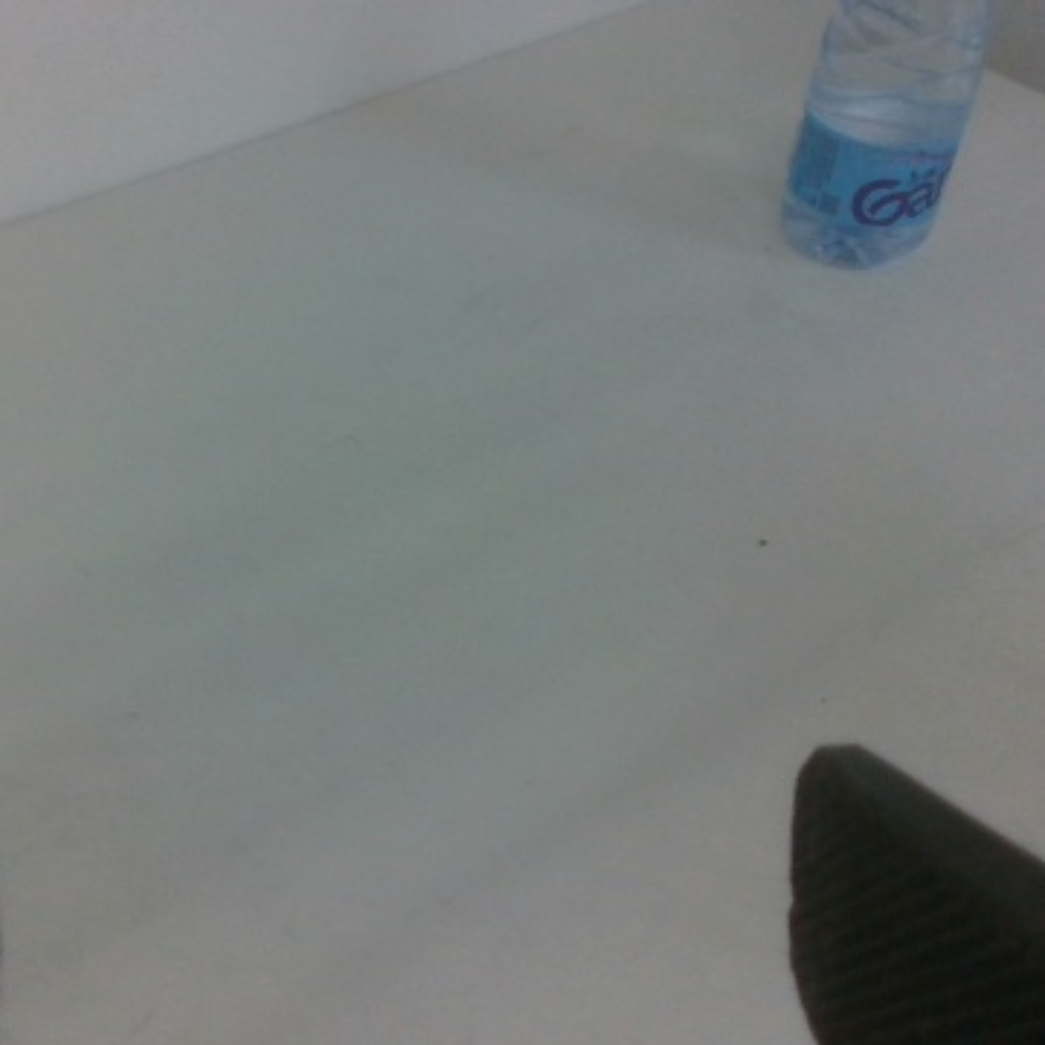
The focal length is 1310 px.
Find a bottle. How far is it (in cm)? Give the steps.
Pixel: (895, 82)
Edges: (805, 105), (957, 144)
Apparent size = √((957 − 805)² + (144 − 105)²) = 157 px
True size ≈ 6.2 cm
Depth = focal length × true size / apparent size = 1310 × 6.2 / 157 = 51.7 cm
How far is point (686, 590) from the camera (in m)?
0.466
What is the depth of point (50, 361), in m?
0.583
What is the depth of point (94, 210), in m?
0.669
